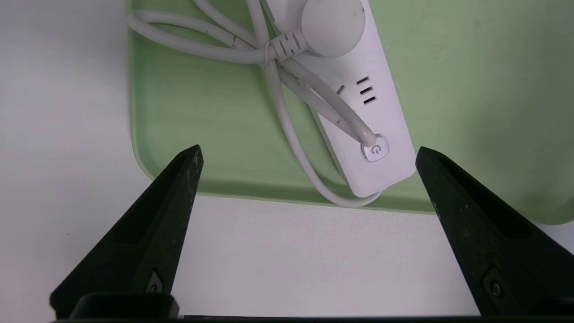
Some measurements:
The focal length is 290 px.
Question: Compute the norm of the vector from the surface at column 345, row 242 to the surface at column 152, row 46. (in millimeters)
Answer: 209 mm

Question: Estimate the real-world distance between the surface at column 34, row 97 and the surface at column 128, row 56. (in millimeters)
Answer: 66 mm

Question: Please report the distance between the lens and the surface at column 329, row 187. (in millimeters)
Answer: 227 mm

